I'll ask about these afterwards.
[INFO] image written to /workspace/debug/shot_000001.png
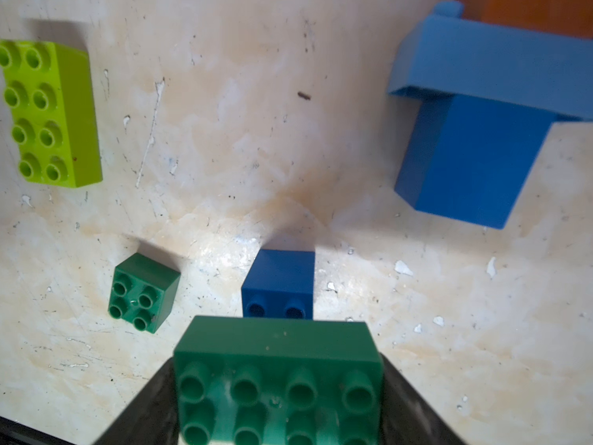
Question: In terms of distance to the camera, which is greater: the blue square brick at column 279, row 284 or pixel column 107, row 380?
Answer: Pixel column 107, row 380

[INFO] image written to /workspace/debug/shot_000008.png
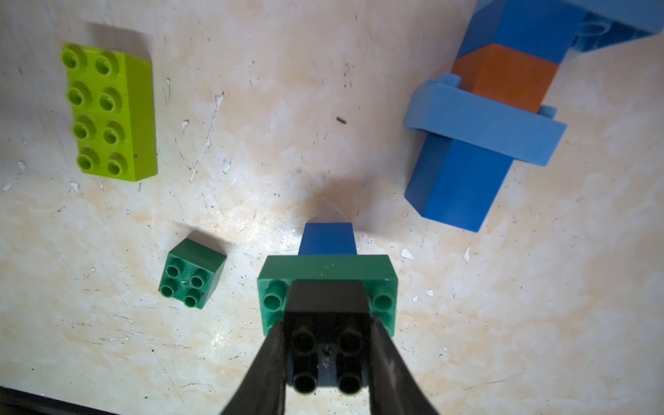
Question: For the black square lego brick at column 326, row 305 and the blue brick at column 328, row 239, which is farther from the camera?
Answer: The blue brick

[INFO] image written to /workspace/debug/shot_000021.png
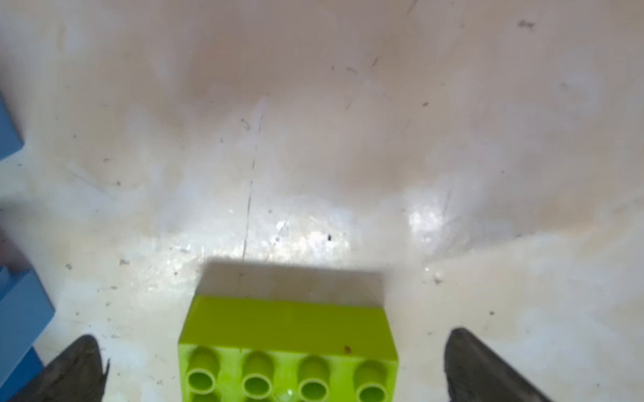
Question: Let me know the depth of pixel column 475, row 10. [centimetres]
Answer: 9.1 cm

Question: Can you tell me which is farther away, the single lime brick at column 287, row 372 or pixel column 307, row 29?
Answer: The single lime brick at column 287, row 372

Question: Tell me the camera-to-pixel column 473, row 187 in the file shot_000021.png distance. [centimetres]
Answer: 11.2 cm

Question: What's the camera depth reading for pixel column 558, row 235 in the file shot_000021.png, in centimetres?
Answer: 12.1 cm

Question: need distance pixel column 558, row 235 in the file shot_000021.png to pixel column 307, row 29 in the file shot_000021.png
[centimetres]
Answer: 9.4 cm

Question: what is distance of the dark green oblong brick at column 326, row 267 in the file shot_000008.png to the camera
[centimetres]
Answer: 10.9 cm

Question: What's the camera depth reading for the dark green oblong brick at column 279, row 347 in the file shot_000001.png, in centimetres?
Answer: 8.2 cm

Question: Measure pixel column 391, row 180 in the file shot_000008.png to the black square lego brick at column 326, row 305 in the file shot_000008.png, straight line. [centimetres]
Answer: 8.9 cm

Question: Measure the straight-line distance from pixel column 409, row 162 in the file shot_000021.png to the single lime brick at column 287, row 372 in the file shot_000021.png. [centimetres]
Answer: 6.8 cm

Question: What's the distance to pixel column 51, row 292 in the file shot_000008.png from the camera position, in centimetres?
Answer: 18.6 cm

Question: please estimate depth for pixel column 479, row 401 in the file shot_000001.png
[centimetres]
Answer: 16.6 cm

